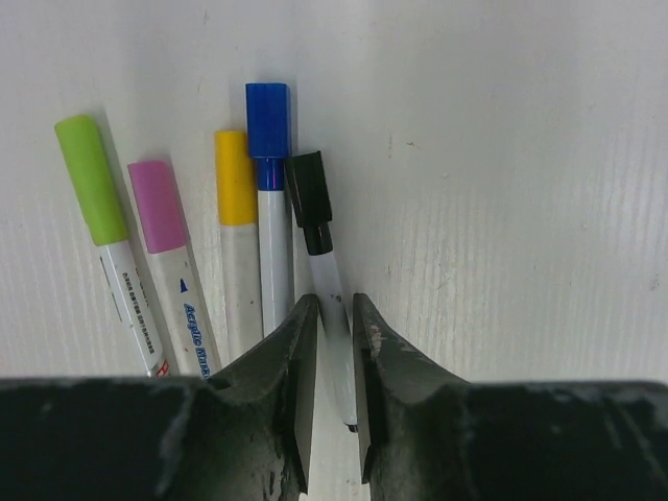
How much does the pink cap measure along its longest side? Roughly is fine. 30 millimeters
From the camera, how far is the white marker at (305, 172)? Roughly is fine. 131 millimeters
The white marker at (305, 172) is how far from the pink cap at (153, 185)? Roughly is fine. 50 millimeters
